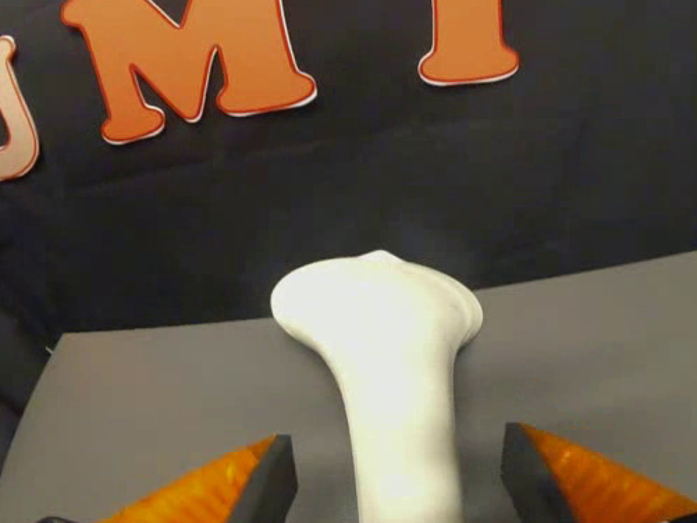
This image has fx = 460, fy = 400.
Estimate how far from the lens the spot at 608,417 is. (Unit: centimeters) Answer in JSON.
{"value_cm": 20.3}

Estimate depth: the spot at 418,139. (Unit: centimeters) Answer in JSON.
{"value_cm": 80.0}

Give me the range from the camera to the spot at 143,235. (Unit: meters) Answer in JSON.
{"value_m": 0.852}

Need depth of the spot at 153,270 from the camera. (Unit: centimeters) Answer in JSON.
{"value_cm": 90.9}

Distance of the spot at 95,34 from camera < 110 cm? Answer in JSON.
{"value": true}

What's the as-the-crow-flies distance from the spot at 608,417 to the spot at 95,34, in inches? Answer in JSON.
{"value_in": 34.1}

